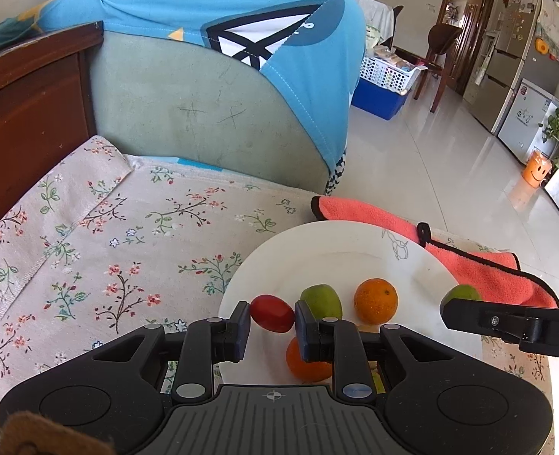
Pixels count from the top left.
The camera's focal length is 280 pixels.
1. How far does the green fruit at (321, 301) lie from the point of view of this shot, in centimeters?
approximately 18.2cm
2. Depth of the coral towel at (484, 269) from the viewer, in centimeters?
approximately 22.2cm
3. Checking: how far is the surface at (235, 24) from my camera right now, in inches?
approximately 8.7in
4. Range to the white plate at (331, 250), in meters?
approximately 0.241m
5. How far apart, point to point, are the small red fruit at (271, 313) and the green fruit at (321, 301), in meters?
approximately 0.053m
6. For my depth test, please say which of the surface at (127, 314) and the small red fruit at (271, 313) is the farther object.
the surface at (127, 314)
